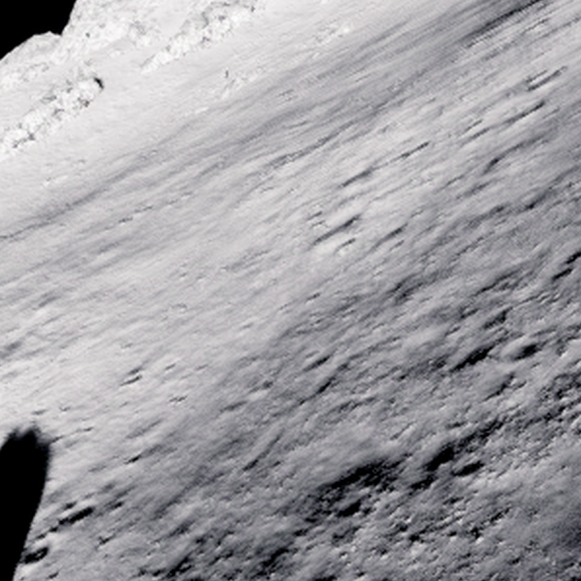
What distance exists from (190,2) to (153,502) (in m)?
64.8

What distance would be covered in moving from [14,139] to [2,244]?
19027 millimetres

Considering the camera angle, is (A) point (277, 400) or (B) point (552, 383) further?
(A) point (277, 400)

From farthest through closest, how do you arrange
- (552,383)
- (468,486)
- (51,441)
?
1. (51,441)
2. (552,383)
3. (468,486)

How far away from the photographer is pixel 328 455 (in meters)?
9.73

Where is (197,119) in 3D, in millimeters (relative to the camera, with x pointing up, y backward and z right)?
(12358, -49325, -6774)

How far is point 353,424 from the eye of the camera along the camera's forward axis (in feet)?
32.8

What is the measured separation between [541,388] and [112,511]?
31.5 ft

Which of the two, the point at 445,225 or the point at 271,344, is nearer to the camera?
the point at 445,225

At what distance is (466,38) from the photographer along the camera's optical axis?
28100 mm

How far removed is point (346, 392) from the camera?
1104cm

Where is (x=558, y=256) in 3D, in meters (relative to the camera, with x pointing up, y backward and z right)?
(0.51, -10.10, 4.38)

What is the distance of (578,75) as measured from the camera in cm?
1630

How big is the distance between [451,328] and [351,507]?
373 cm

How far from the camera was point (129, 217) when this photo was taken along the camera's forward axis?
1310 inches

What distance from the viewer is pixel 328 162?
78.5ft

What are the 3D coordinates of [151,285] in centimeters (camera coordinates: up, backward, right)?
(3, -2434, -526)

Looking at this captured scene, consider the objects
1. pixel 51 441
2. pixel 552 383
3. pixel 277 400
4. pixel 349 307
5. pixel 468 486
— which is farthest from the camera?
pixel 51 441

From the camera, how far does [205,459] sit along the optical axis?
1254 centimetres

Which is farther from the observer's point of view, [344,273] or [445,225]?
[344,273]

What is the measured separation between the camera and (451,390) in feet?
29.5

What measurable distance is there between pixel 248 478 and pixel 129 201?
28.0 m

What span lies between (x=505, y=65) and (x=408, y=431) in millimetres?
15801
